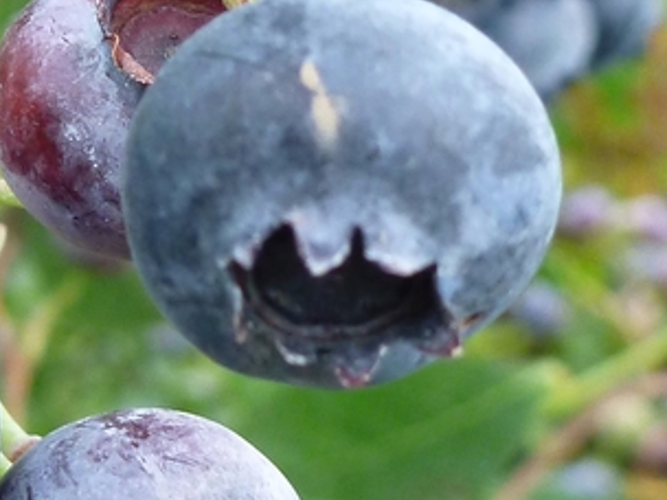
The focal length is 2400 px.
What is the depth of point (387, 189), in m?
0.083
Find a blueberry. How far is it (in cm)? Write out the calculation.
Location: (336, 185)
Endpoints: (126, 220), (556, 150)
Size in pixels = sqrt((556 - 126)^2 + (220 - 150)^2) = 436 px
True size: about 1.5 cm
Depth = focal length * true size / size in pixels = 2400 * 1.5 / 436 = 8.3 cm
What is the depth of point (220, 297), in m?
0.085
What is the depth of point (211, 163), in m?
0.084
